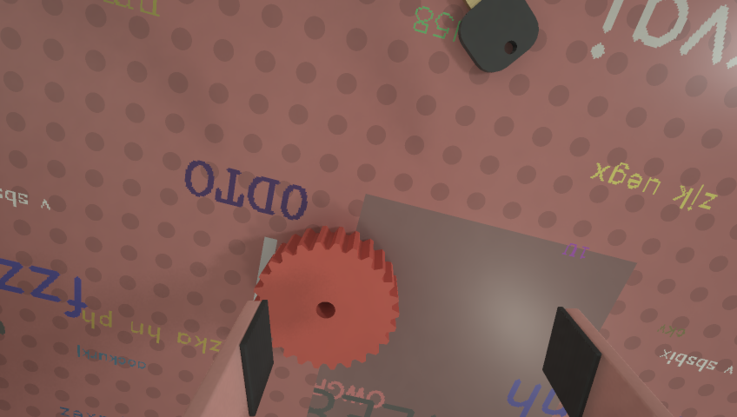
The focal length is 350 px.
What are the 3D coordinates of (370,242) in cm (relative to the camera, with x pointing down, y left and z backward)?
(1.3, -0.1, -13.5)

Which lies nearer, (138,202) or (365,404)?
(138,202)

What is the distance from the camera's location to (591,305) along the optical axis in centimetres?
14.5

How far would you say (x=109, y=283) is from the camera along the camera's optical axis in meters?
0.15

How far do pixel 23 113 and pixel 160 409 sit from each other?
0.14 metres

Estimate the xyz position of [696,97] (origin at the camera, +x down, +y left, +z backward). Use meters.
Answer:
(-0.037, -0.111, -0.119)

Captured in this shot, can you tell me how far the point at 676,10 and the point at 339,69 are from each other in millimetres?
109

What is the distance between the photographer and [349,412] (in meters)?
0.17

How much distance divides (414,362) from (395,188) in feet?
0.26

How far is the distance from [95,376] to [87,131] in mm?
115

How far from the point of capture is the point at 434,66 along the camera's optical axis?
0.388 feet

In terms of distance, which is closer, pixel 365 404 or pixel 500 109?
pixel 500 109

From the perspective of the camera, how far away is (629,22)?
11.3 cm

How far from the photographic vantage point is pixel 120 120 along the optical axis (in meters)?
0.13

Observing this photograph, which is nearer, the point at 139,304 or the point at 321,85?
the point at 321,85

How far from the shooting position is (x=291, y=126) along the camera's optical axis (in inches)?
4.95

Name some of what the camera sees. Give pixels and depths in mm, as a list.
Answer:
- key (496,31): 111 mm
- gear (335,284): 127 mm

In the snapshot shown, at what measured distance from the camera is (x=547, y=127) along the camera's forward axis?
0.405 feet
